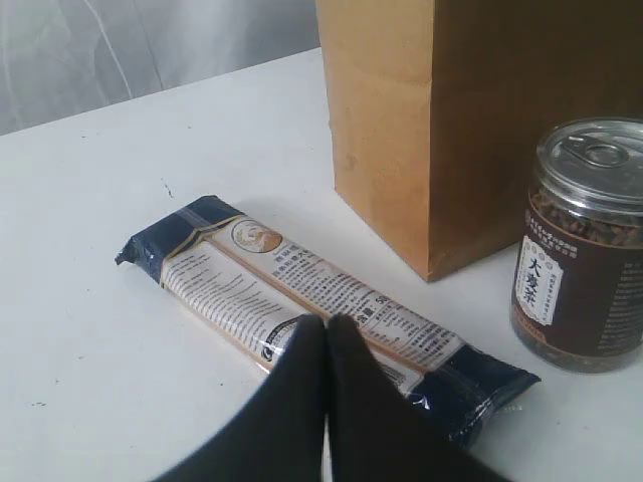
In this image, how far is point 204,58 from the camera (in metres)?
0.770

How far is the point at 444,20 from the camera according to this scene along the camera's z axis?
0.772ft

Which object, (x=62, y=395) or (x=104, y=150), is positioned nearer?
(x=62, y=395)

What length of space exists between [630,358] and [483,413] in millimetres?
98

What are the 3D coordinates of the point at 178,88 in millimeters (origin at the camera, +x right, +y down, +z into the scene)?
(-201, -184, 706)

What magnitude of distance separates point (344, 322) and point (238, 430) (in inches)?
1.73

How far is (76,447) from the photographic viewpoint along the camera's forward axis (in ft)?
0.891

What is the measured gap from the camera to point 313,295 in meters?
0.309

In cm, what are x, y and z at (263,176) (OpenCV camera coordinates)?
(-5.5, -4.1, 48.4)

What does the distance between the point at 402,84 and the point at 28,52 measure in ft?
2.069

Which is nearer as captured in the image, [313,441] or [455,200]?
[313,441]

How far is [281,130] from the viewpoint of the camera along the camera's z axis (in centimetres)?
56.4

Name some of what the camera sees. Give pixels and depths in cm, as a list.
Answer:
- can (588,245): 22.3 cm
- noodle packet (311,296): 30.9 cm

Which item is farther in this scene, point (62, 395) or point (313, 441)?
point (62, 395)

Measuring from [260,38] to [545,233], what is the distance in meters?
0.649

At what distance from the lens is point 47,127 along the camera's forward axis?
0.646 metres

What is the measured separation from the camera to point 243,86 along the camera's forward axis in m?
0.685

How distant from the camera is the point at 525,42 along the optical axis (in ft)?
0.841
